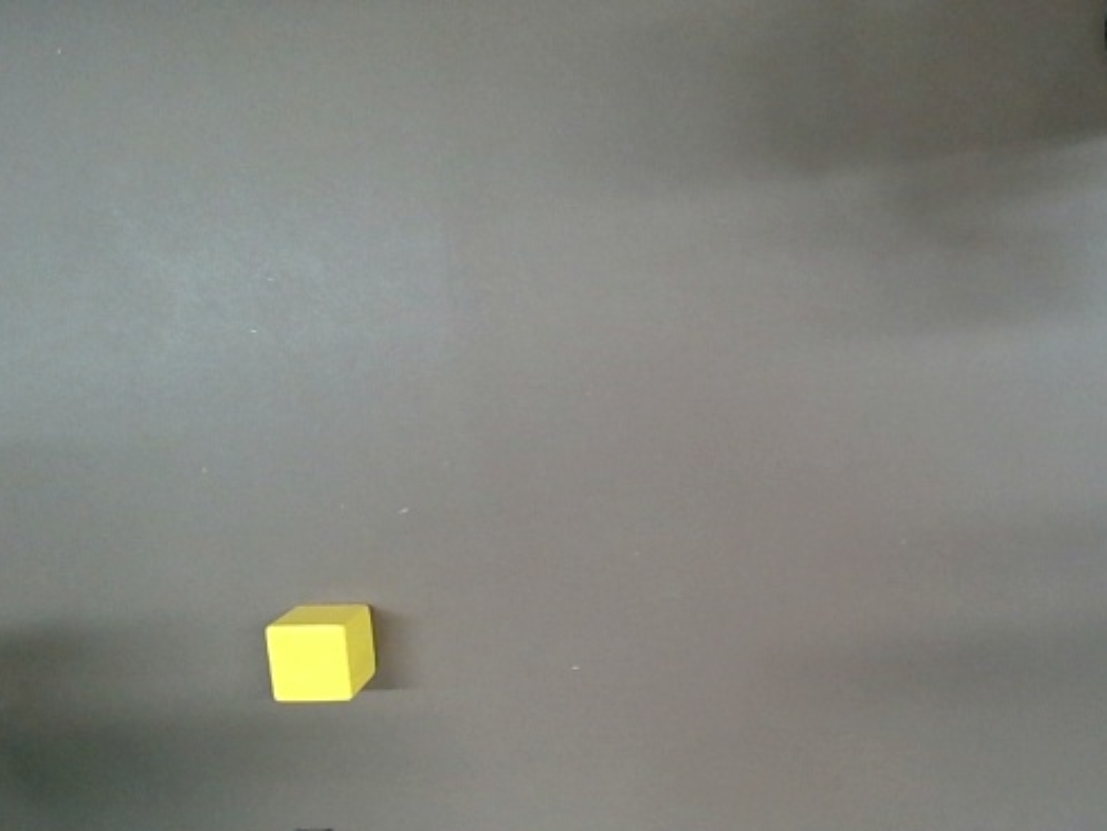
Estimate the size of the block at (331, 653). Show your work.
True size: about 6.5 cm
Endpoints: (268, 656), (376, 651)
Size in the image = sqrt((376 - 268)^2 + (656 - 651)^2) = 108 px
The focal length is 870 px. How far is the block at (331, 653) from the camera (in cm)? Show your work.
Depth = focal length * true size / size in the image = 870 * 6.5 / 108 = 52.4 cm
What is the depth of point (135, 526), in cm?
56.4
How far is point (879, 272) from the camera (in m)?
0.530
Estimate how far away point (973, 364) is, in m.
0.540
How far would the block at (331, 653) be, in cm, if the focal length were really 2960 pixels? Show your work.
Depth = focal length * true size / size in the image = 2960 * 6.5 / 108 = 178.1 cm
